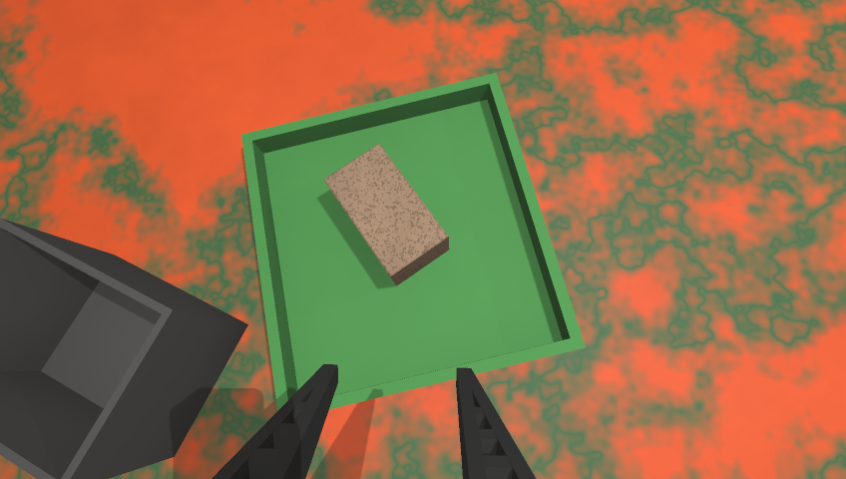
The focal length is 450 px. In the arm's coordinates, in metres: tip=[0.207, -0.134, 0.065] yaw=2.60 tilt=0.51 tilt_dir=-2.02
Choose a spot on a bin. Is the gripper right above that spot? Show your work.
Bin: at (90, 352)
Spot straight below the gripper: (423, 369)
Offset right in the picture ≈ -0.212 m
Offset up in the picture ≈ 0.005 m
Picture right, in the arm's axes = (cos(yaw), sin(yaw)) = (cos(2.60), sin(2.60)) = (-0.857, 0.516)
Picture up, in the arm's axes = (-sin(yaw), cos(yaw)) = (-0.516, -0.857)
Move = offset right × picture right + offset up × picture up = -0.212 × (-0.857, 0.516) + 0.005 × (-0.516, -0.857) = (0.179, -0.114) m
New position = tip + move = (0.207, -0.134) + (0.179, -0.114) = (0.386, -0.248) m
Length of the move = √(0.179² + (-0.114)²) = 0.212 m
Lined up (within 0.02 m)? 0.212 ≥ 0.02, so no
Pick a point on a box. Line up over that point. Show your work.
Box: at (388, 214)
Spot straight below the gripper: (423, 369)
Offset right in the picture ≈ -0.021 m
Offset up in the picture ≈ 0.087 m
Picture right, in the arm's axes = (cos(yaw), sin(yaw)) = (cos(2.60), sin(2.60)) = (-0.857, 0.516)
Picture up, in the arm's axes = (-sin(yaw), cos(yaw)) = (-0.516, -0.857)
Move = offset right × picture right + offset up × picture up = -0.021 × (-0.857, 0.516) + 0.087 × (-0.516, -0.857) = (-0.027, -0.085) m
New position = tip + move = (0.207, -0.134) + (-0.027, -0.085) = (0.180, -0.219) m
Length of the move = √((-0.027)² + (-0.085)²) = 0.089 m
Lined up before moving (within 0.02 m)? 0.089 ≥ 0.02, so no
